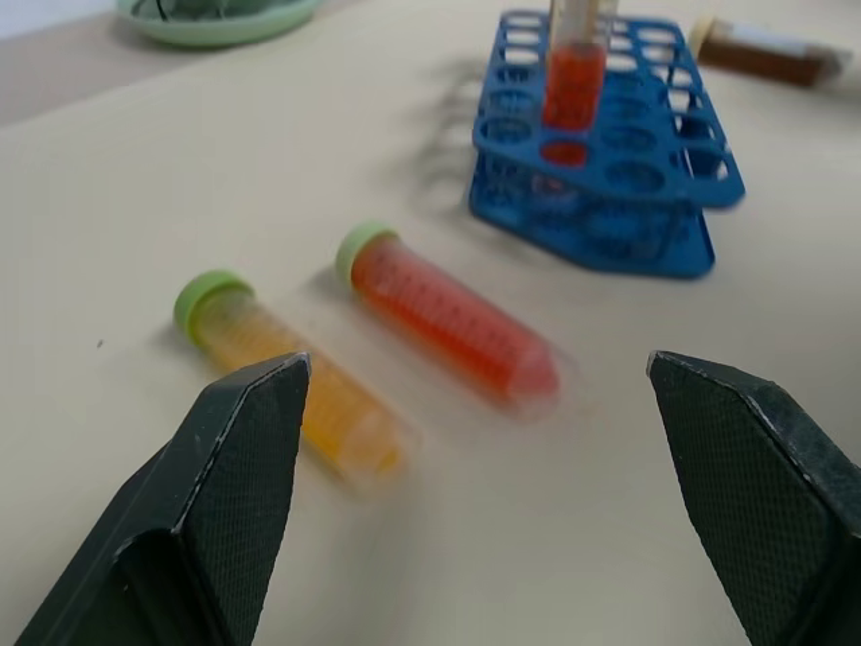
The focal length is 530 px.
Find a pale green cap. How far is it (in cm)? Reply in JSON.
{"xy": [366, 232], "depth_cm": 23.0}
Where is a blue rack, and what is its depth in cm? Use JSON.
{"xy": [647, 201], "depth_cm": 23.0}
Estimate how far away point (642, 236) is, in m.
0.253
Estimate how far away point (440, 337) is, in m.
0.204
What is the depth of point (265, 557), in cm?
7.5
